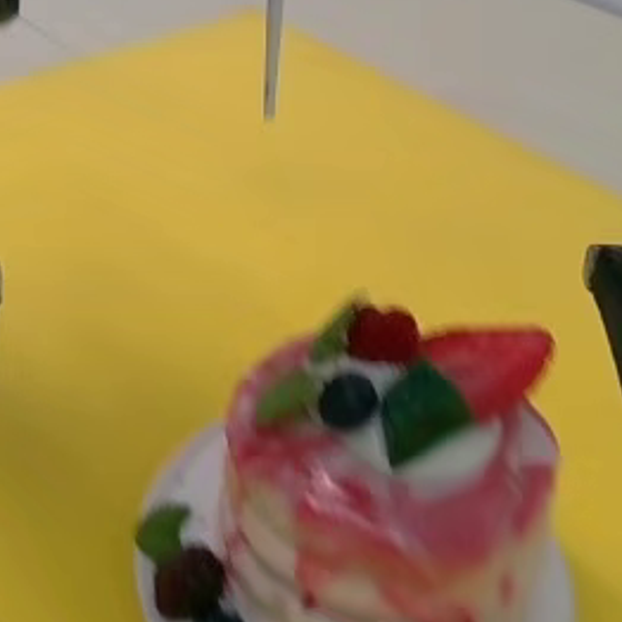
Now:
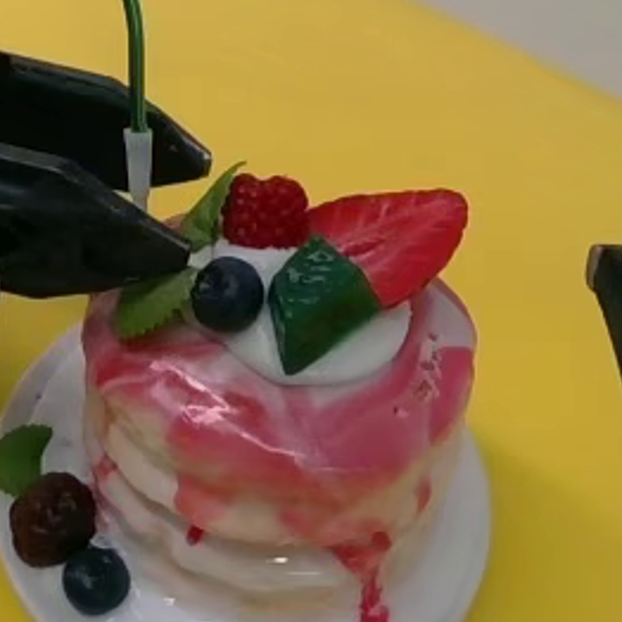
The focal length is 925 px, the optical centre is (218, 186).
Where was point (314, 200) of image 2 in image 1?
[425, 332]
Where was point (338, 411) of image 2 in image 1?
[434, 504]
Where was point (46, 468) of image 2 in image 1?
[186, 542]
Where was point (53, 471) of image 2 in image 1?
[193, 546]
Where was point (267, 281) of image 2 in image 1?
[380, 391]
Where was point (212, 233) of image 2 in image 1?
[336, 349]
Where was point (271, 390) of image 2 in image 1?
[378, 480]
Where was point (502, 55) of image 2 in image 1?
[614, 205]
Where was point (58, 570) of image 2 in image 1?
out of view
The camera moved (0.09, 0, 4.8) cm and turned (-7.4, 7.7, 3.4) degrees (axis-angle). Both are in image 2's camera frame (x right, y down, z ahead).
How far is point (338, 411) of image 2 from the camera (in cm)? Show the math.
Same point in image 1: (434, 504)
Lens distortion: small
Corrected for the turn = (434, 504) rotated by (7.4, -7.7, -3.4) degrees = (315, 361)
Disparity in y = 361 − 411 = -50 px
Pixels from centre = 361 − 186 = 175 px
Depth = (focal length × move down − pixels from centre × move ahead) / disparity = (925 × 0 − 175 × 4.8) / (-50) = (0 − 840) / (-50) = -840 / (-50) = 16.8 cm
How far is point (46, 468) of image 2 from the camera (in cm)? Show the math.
Same point in image 1: (186, 542)
Lens distortion: small
Corrected for the turn = (186, 542) rotated by (7.4, -7.7, -3.4) degrees = (81, 419)
Disparity in y = 419 − 468 = -49 px
Pixels from centre = 419 − 186 = 233 px
Depth = (focal length × move down − pixels from centre × move ahead) / disparity = (925 × 0 − 233 × 4.8) / (-49) = (0 − 1118.4) / (-49) = -1118.4 / (-49) = 22.8 cm
